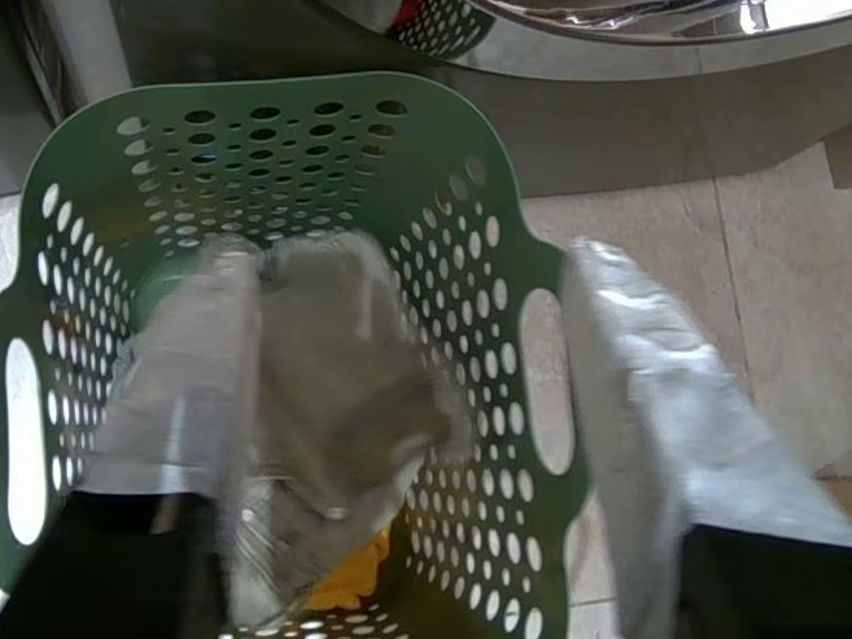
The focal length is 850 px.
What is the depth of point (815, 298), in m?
0.874
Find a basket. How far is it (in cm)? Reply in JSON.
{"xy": [270, 160], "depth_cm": 59.5}
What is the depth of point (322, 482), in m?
0.631
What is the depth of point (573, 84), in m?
0.550
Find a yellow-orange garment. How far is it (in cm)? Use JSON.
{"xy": [345, 587], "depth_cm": 72.8}
